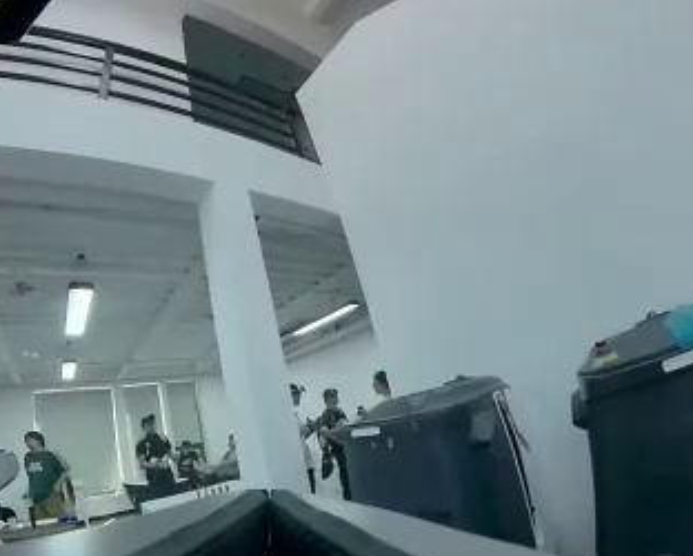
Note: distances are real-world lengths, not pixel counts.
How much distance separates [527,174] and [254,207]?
4.970 feet

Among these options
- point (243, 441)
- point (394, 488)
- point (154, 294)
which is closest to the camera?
point (394, 488)

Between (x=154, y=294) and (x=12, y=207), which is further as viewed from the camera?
(x=154, y=294)

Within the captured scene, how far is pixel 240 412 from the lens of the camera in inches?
52.88

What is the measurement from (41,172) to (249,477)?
1715 millimetres

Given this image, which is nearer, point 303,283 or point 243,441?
point 243,441

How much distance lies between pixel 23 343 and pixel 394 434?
173.87 inches

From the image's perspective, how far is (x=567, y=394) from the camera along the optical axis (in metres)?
1.413

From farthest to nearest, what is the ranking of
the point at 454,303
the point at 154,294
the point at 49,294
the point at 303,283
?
the point at 303,283
the point at 154,294
the point at 49,294
the point at 454,303

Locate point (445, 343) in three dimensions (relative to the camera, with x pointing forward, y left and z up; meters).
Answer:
(1.837, -0.547, -0.348)

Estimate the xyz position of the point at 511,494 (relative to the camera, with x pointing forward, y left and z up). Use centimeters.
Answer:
(96.6, -58.4, -68.9)

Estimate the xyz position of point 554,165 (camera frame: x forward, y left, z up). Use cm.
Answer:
(154.9, -100.6, 54.6)

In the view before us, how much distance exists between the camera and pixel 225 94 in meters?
2.427

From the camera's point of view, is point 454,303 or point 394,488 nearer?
point 394,488

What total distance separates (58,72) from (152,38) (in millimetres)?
1170

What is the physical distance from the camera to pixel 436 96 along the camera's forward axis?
197.2 cm

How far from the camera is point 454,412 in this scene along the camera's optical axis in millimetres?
989

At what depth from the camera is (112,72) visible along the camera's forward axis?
5.566ft

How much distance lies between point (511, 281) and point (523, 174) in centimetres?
52.9

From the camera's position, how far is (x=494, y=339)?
167.6cm

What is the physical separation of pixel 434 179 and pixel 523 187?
50.4 cm

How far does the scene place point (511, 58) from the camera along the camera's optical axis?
5.493 feet

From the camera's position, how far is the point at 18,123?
3.309 ft
